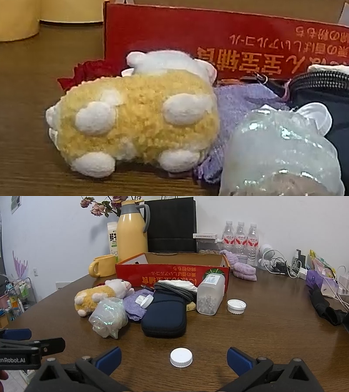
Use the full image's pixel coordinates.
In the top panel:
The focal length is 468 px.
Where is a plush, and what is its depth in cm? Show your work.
Location: (133, 121)
Edge pixels: (45, 119), (218, 108)
Span in the image = sqrt((218 - 45)^2 + (119 - 108)^2) = 173 px
Real span ≈ 10.4 cm
Distance = focal length * real span / span in the image = 468 * 10.4 / 173 = 28.1 cm
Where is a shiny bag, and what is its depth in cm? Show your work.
Location: (280, 178)
Edge pixels: (221, 174), (340, 170)
Span in the image = sqrt((340 - 221)^2 + (174 - 170)^2) = 119 px
Real span ≈ 6.0 cm
Distance = focal length * real span / span in the image = 468 * 6.0 / 119 = 23.6 cm
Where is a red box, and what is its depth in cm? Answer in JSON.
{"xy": [226, 38], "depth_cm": 42.1}
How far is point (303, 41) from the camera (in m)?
0.421
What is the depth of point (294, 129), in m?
0.229
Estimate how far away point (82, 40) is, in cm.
54.3
